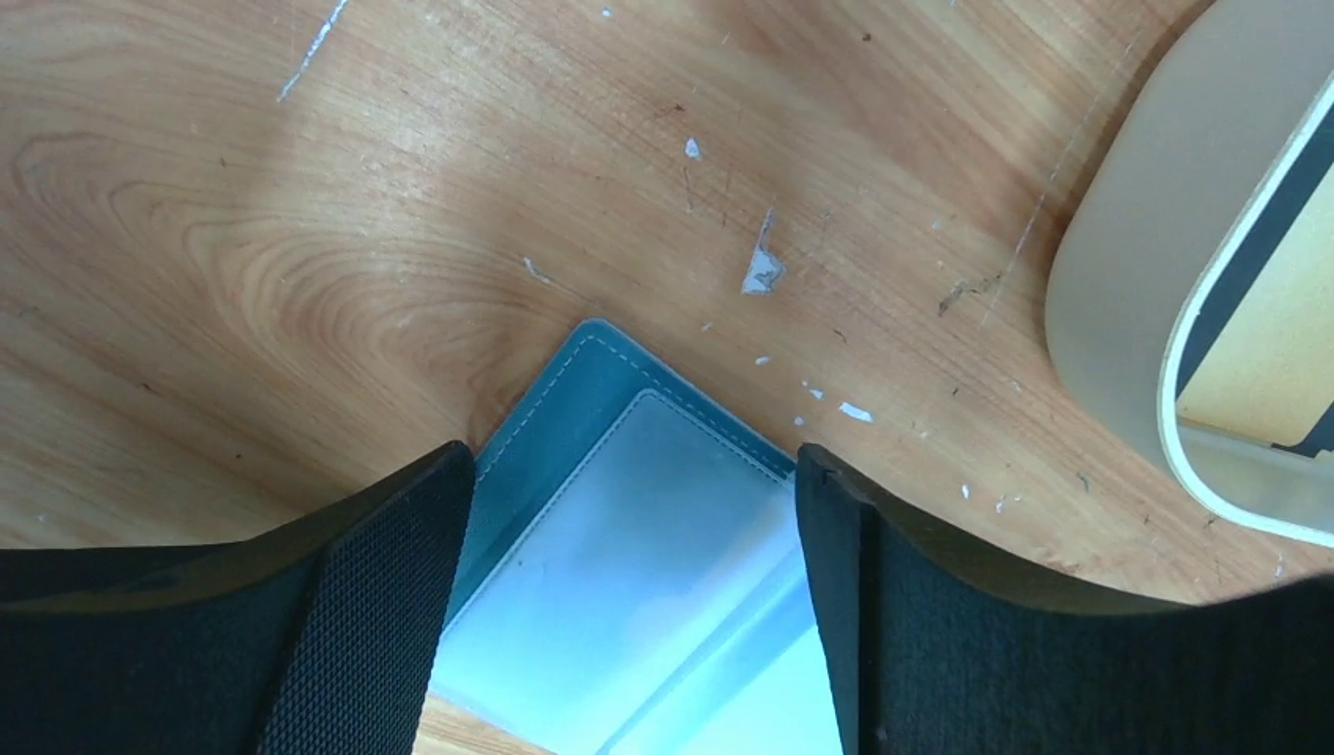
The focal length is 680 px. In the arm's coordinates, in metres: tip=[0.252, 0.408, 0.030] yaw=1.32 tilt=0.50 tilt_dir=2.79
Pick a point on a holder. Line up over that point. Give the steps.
Holder: at (630, 543)
Going straight down, the gripper lands at: (633, 450)
Gap right in the picture ≈ -0.001 m
Gap up in the picture ≈ -0.025 m
Picture right, in the arm's axes = (cos(yaw), sin(yaw)) = (cos(1.32), sin(1.32)) = (0.248, 0.969)
Picture up, in the arm's axes = (-sin(yaw), cos(yaw)) = (-0.969, 0.248)
Move = gap right * picture right + gap up * picture up = -0.001 * (0.248, 0.969) + (-0.025) * (-0.969, 0.248) = (0.024, -0.007) m
Goal = tip + move = (0.252, 0.408) + (0.024, -0.007) = (0.276, 0.401) m
Distance to move = sqrt(0.024^2 + (-0.007)^2) = 0.025 m
Lined up before moving (within 0.02 m)? 0.025 >= 0.02, so no
